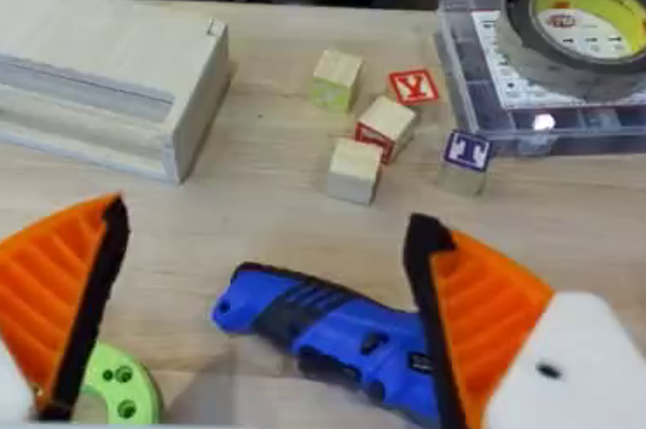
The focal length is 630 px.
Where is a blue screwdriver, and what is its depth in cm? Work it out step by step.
Position in the image: (323, 338)
Opposite edges: (321, 379), (359, 294)
Size in pixels = √((359 - 321)² + (379 - 294)²) = 93 px
Actual size ≈ 5.4 cm
Distance = focal length · actual size / size in pixels = 630 · 5.4 / 93 = 36.6 cm
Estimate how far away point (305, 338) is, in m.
0.343
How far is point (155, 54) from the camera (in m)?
0.432
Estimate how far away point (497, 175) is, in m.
0.441
